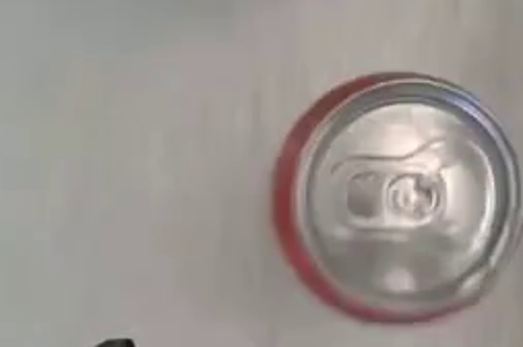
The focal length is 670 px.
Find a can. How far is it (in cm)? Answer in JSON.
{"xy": [400, 191], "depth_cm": 27.4}
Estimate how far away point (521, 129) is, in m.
0.28
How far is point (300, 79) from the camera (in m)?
0.27
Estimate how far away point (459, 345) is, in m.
0.28
